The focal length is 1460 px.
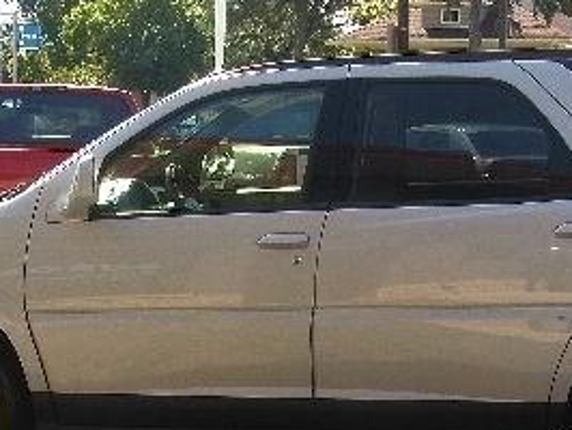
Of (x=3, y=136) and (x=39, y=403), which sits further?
(x=3, y=136)

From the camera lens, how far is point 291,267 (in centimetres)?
575

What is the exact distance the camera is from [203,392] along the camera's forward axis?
19.3ft

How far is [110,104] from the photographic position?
13.5 meters

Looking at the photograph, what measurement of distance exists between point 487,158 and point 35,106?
827 cm

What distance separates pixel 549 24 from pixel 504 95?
197ft

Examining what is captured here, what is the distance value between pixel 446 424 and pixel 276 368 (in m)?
0.71

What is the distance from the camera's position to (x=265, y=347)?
5.79 metres

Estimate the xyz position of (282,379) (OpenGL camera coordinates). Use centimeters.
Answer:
(-1, -65, -579)

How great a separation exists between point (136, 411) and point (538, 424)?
64.1 inches

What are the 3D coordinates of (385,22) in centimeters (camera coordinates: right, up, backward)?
(499, 955, -7336)

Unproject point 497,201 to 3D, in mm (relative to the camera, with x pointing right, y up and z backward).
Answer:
(820, 55, -5652)

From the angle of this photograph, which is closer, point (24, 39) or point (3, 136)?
point (3, 136)

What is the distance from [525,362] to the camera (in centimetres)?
560

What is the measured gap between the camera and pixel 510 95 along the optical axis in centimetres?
576

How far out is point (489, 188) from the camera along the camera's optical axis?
18.6ft

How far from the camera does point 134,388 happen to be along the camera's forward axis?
5968mm

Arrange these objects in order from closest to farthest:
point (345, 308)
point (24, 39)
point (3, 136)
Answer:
point (345, 308) < point (3, 136) < point (24, 39)

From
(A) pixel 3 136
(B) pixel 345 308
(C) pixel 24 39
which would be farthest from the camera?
(C) pixel 24 39

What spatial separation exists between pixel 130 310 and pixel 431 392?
1.26m

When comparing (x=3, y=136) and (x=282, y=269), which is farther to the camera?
(x=3, y=136)

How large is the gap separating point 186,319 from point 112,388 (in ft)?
1.46

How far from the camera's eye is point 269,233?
228 inches
